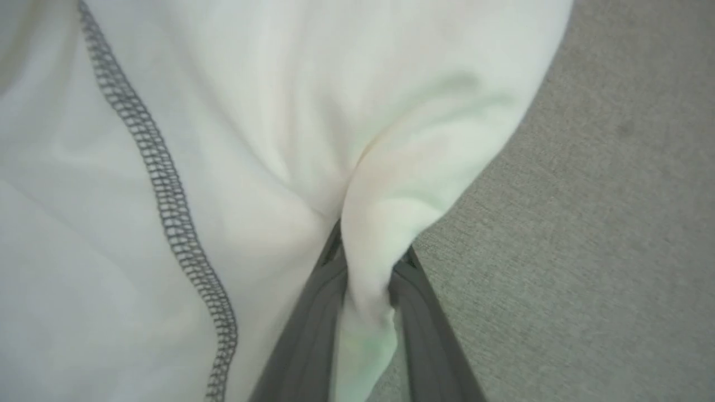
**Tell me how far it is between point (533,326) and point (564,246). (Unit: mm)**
Around 38 mm

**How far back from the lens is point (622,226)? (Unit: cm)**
Around 12.4 cm

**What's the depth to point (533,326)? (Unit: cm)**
Around 11.9 cm

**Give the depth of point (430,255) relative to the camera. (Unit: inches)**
Around 4.5 in

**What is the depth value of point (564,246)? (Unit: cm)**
Around 12.0 cm

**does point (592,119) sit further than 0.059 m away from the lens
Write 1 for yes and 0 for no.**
1

